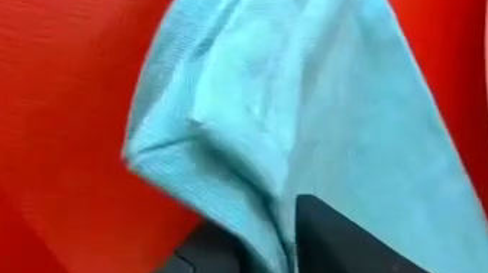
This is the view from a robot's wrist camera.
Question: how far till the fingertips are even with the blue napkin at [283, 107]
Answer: about 1.2 cm

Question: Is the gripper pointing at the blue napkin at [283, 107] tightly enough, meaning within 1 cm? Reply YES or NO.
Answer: NO

